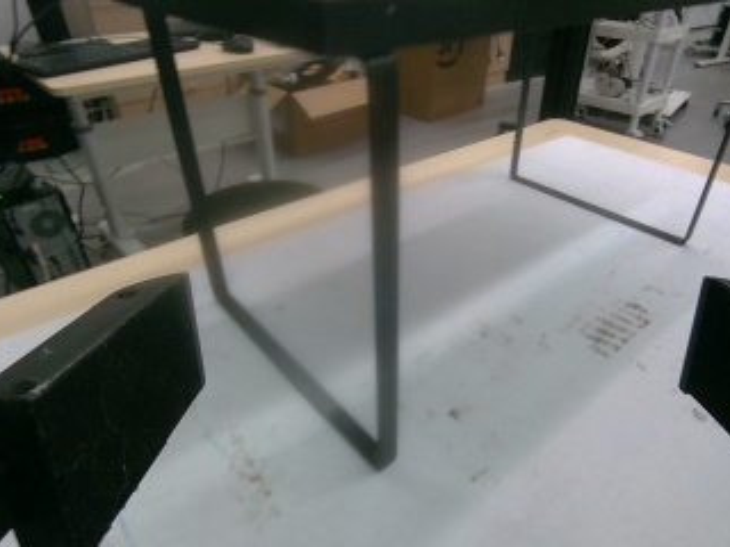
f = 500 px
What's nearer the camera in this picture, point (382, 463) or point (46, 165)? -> point (382, 463)
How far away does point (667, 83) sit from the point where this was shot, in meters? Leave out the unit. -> 2.69
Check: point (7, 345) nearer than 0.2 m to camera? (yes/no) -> No.
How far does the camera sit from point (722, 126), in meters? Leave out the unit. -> 2.68
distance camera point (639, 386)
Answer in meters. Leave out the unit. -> 0.30
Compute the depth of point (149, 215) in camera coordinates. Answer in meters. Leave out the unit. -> 1.98
